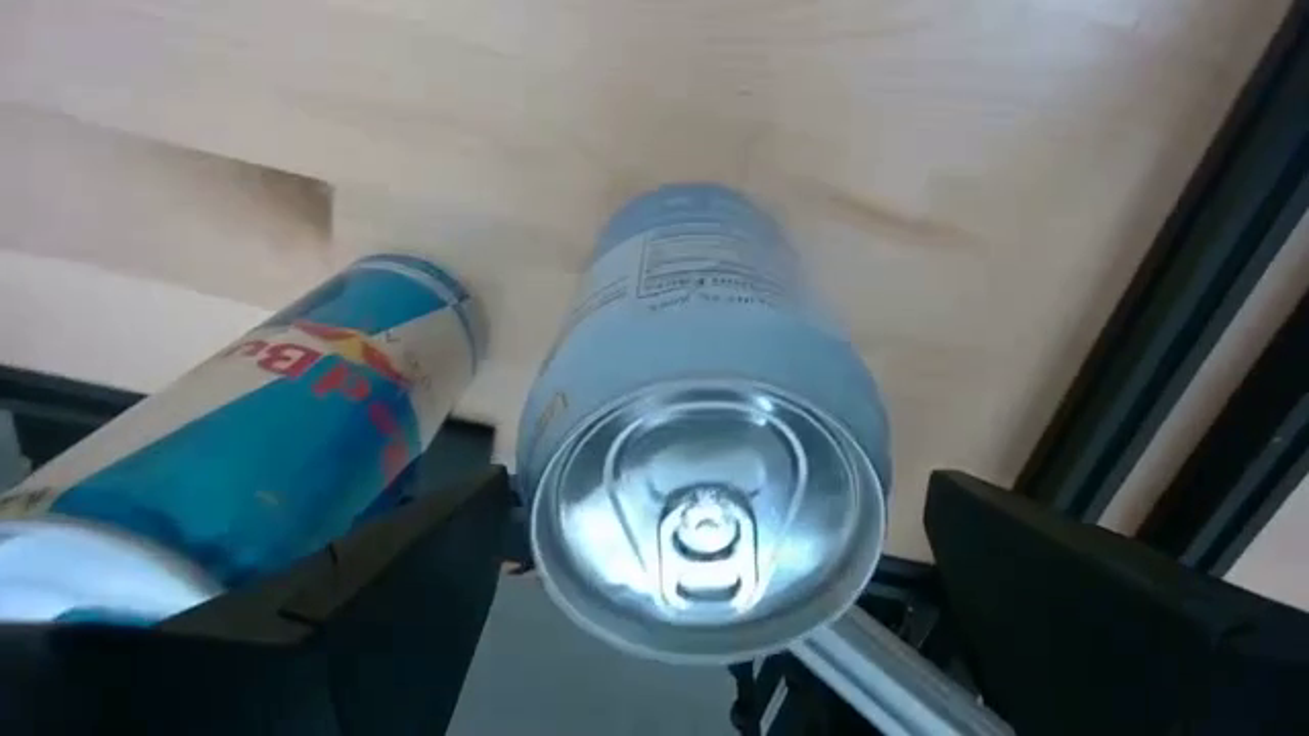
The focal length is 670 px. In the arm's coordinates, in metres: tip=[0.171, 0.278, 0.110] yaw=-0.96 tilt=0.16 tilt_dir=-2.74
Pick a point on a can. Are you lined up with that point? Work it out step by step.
Can: pixel (706, 501)
Where the gripper would land: (721, 484)
Error right in the picture ≈ -0.003 m
Error up in the picture ≈ 0.001 m
Picture right, in the arm's axes = (cos(yaw), sin(yaw)) = (cos(-0.96), sin(-0.96)) = (0.574, -0.819)
Picture up, in the arm's axes = (-sin(yaw), cos(yaw)) = (0.819, 0.574)
Move = error right × picture right + error up × picture up = -0.003 × (0.574, -0.819) + 0.001 × (0.819, 0.574) = (-0.001, 0.003) m
New position = tip + move = (0.171, 0.278) + (-0.001, 0.003) = (0.170, 0.281) m
Distance to move = √((-0.001)² + 0.003²) = 0.003 m
Lined up (within 0.02 m)? 0.003 < 0.02, so yes
